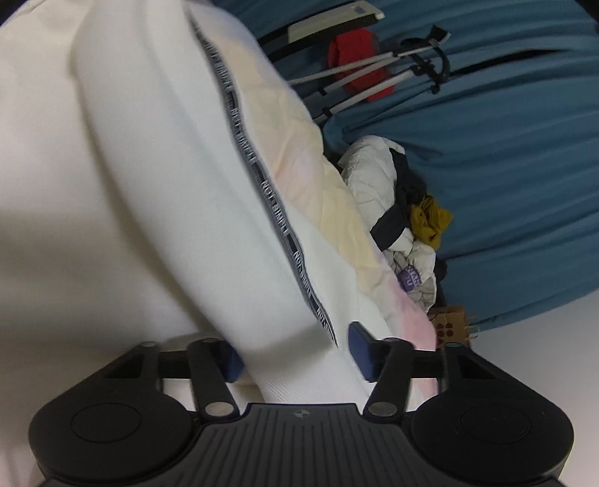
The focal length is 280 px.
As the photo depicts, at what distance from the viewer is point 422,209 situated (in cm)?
117.1

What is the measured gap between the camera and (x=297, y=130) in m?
0.338

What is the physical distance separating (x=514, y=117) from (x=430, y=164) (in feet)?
1.889

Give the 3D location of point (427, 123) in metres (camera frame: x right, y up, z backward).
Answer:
(0.617, 0.691, -1.180)

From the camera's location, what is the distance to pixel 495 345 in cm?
174.5

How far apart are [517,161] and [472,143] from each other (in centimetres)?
30.1

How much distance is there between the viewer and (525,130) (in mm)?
1009

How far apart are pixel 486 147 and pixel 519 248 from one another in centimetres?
71.1

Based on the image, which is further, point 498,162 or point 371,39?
point 498,162

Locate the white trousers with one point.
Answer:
(124,195)

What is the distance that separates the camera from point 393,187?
3.690 ft

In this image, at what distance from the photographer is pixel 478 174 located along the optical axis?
4.124 feet

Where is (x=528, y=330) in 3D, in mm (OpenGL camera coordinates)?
(1747, -523, -1624)

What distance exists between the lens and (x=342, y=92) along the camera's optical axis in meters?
1.137

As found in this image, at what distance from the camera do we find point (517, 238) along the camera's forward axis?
139.0 centimetres

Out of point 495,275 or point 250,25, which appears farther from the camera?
point 495,275

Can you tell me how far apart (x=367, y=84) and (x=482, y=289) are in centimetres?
151.1

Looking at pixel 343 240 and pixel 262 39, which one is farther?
pixel 262 39
